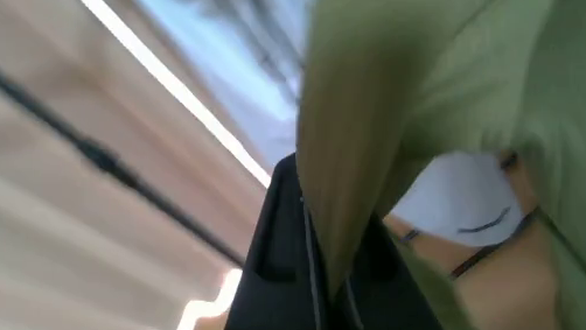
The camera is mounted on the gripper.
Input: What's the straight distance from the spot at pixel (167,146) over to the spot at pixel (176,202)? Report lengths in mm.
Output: 162
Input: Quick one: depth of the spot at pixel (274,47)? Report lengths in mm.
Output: 504
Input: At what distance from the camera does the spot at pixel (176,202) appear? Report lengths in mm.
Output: 1001
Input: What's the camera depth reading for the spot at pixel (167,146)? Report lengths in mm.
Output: 928
